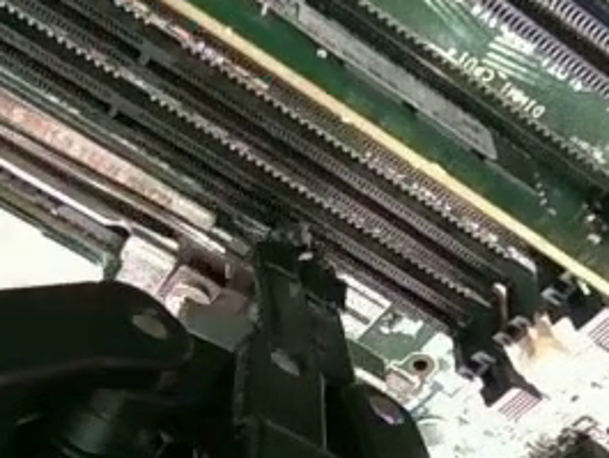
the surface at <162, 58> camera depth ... 141 millimetres
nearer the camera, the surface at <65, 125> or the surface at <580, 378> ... the surface at <65, 125>
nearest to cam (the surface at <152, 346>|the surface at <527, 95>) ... the surface at <152, 346>
